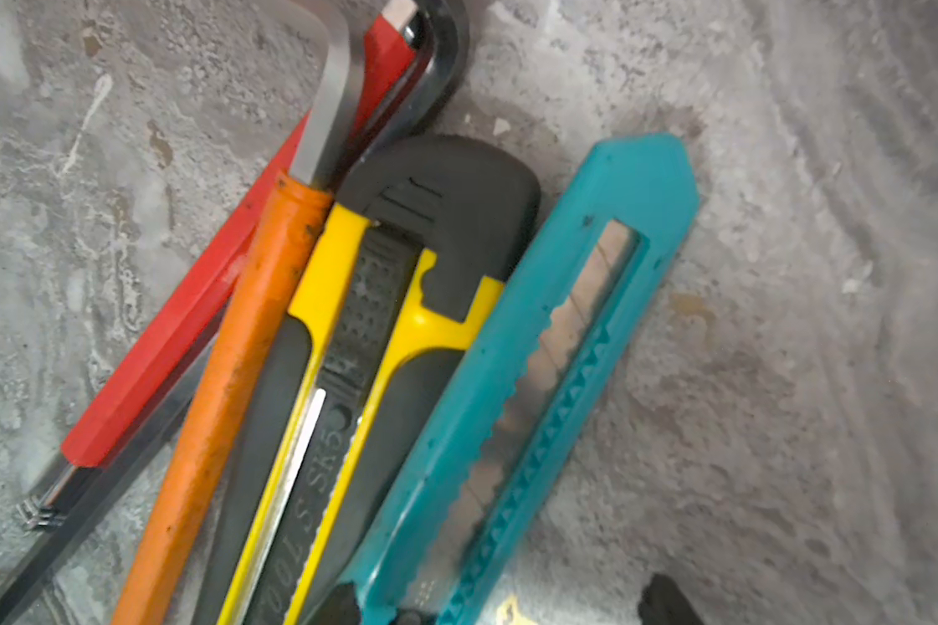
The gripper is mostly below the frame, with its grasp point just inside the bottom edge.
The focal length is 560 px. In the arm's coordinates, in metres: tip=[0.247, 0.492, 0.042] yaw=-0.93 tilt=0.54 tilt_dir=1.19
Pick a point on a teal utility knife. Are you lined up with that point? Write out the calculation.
Teal utility knife: at (533, 359)
Spot straight below the gripper: (509, 565)
Gap right in the picture ~ 0.004 m
Gap up in the picture ~ 0.039 m
Picture right, in the arm's axes = (cos(yaw), sin(yaw)) = (cos(-0.93), sin(-0.93)) = (0.598, -0.802)
Picture up, in the arm's axes = (-sin(yaw), cos(yaw)) = (0.802, 0.598)
Move = gap right * picture right + gap up * picture up = 0.004 * (0.598, -0.802) + 0.039 * (0.802, 0.598) = (0.034, 0.020) m
Goal = tip + move = (0.247, 0.492) + (0.034, 0.020) = (0.281, 0.512) m
Distance to move = sqrt(0.034**2 + 0.020**2) = 0.039 m
Lined up (within 0.02 m)? 0.039 >= 0.02, so no
